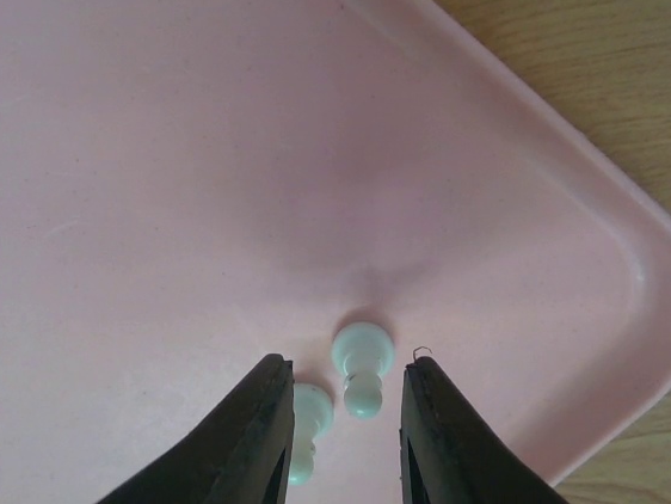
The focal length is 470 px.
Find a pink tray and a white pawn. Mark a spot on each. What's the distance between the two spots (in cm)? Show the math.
Pink tray: at (241, 146), depth ≈ 10.6 cm
White pawn: at (363, 348), depth ≈ 11.5 cm
Offset across the image ≈ 5.6 cm
Depth offset = 11.5 - 10.6 = 0.9 cm
Distance = √(offset across the image² + depth offset²) = √(5.6² + 0.9²) = 5.7 cm
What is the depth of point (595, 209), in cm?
10.8
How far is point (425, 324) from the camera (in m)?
0.118
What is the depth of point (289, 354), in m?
0.122
